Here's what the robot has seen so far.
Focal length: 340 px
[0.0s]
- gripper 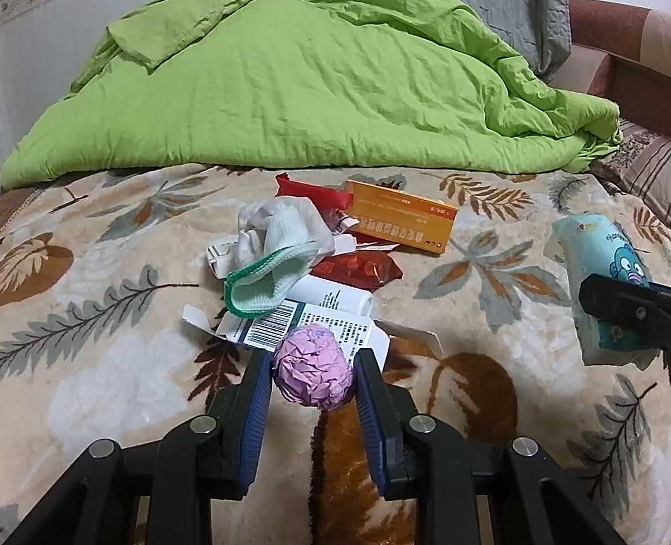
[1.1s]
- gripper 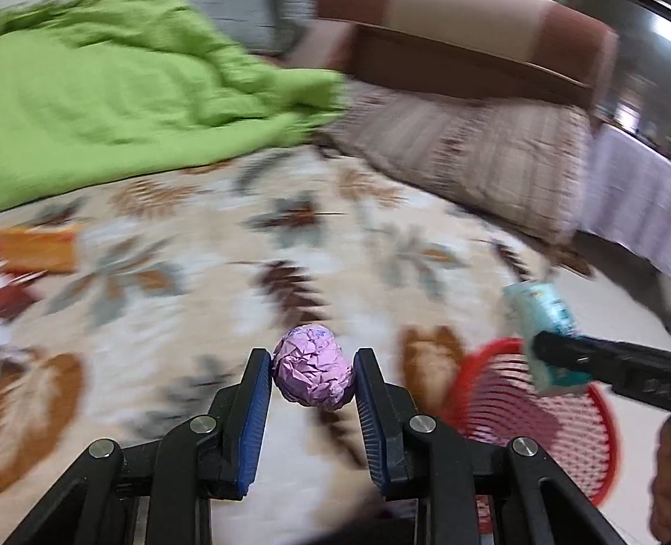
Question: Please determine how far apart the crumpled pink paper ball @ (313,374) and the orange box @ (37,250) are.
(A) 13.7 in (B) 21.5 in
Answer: (A) 13.7 in

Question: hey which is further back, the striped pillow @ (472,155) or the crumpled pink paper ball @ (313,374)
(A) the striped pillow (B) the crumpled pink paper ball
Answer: (A) the striped pillow

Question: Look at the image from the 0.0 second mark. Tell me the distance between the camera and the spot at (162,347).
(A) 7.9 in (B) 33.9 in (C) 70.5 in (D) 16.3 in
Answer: (A) 7.9 in

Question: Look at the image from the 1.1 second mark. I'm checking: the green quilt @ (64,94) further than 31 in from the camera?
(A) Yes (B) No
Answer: (B) No

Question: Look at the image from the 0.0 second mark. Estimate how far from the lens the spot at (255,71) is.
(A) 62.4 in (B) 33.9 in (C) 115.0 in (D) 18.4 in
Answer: (D) 18.4 in

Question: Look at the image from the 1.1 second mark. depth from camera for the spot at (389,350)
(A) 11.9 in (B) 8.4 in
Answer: (A) 11.9 in

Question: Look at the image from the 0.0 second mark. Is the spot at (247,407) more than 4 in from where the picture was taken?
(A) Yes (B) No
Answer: (B) No

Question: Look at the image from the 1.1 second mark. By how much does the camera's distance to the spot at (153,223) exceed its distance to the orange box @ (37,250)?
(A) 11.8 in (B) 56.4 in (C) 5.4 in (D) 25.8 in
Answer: (C) 5.4 in

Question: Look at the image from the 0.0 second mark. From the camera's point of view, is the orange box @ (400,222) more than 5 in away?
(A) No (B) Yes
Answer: (B) Yes

